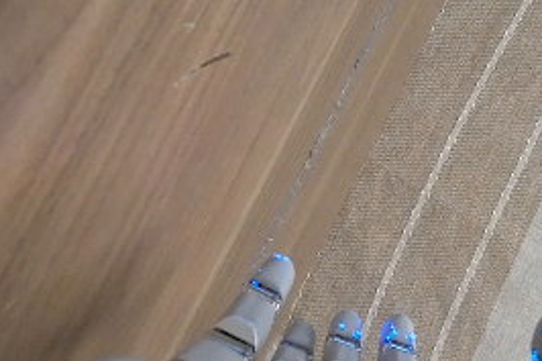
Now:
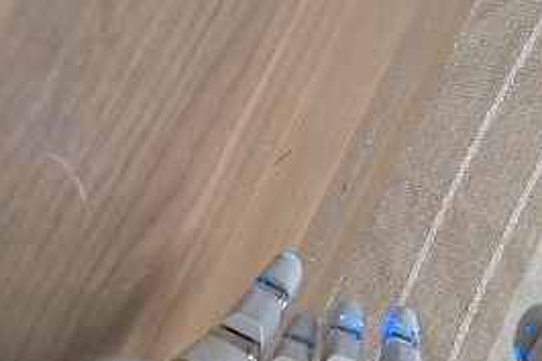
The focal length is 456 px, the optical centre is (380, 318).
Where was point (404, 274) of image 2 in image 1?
[379, 272]
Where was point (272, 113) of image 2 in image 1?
out of view
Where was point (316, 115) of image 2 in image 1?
[269, 17]
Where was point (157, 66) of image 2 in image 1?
out of view
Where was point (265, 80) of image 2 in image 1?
out of view
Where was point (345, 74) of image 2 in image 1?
out of view
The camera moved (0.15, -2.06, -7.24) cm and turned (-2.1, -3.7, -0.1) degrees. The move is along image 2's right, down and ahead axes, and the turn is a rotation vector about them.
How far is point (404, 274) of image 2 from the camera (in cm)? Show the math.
Same point in image 1: (379, 272)
Lens distortion: small
With the camera's turn undone = (379, 272) rotated by (2.1, 3.7, 0.1) degrees = (409, 255)
Parallax in y = 255 - 274 = -19 px
Pixels from centre = 255 - 318 = -63 px
Depth = (focal length * move down - pixels from centre * move ahead) / parallax = (456 * (-2.06) - (-63) * (-7.24)) / (-19) = (-939.36 - 456.12) / (-19) = -1395.48 / (-19) = 73.4 cm
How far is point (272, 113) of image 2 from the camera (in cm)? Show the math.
Same point in image 1: out of view, so can't triangulate
Depth ~ 22.1 cm
